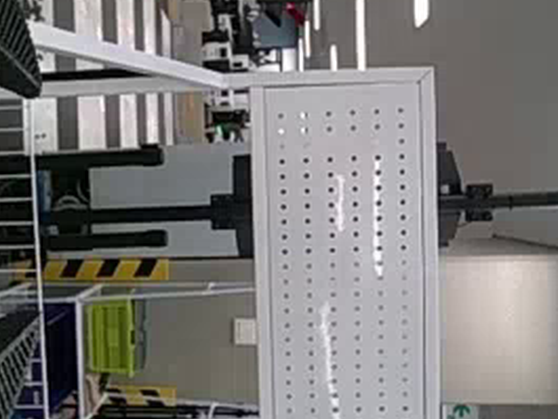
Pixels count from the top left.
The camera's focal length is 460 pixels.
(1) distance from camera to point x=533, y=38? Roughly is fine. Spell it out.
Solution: Two hundred sixty centimetres
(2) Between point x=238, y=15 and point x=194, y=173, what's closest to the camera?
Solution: Point x=194, y=173
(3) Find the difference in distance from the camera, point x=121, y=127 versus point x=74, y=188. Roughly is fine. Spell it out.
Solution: One hundred twenty-one centimetres
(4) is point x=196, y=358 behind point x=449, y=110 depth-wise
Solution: No
